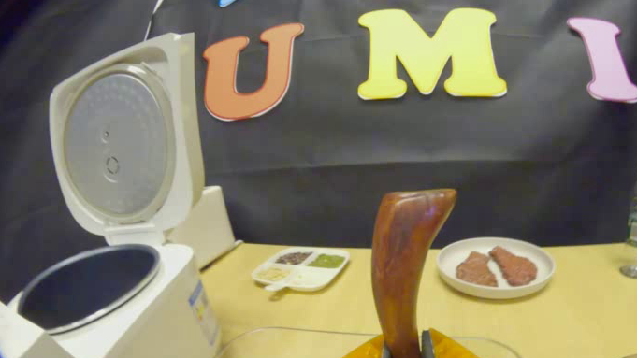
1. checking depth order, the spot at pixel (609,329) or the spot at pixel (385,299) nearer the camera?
the spot at pixel (385,299)
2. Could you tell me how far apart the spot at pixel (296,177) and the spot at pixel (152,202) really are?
485 millimeters
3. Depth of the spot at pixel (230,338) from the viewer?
332 millimeters
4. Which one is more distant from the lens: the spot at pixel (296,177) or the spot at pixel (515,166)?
the spot at pixel (296,177)
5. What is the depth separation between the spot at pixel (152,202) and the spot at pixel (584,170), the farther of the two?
246 millimeters
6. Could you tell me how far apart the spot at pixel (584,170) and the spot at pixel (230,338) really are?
815 millimeters
